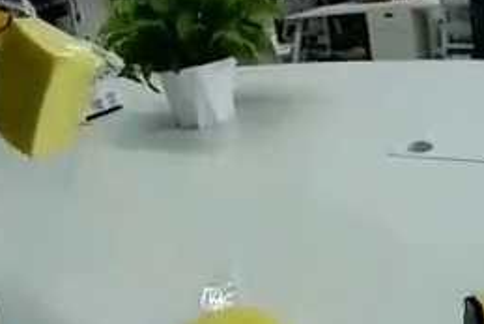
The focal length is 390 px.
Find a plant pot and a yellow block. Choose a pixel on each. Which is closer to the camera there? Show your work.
Plant pot: at (200, 92), depth ≈ 77.3 cm
Yellow block: at (43, 68), depth ≈ 24.0 cm
Depths: 24.0 < 77.3
Closer to the camera: yellow block
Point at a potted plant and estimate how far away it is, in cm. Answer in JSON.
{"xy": [187, 30], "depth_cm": 68.8}
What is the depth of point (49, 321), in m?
0.33
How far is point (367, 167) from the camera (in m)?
0.51
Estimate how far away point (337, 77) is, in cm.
96.9
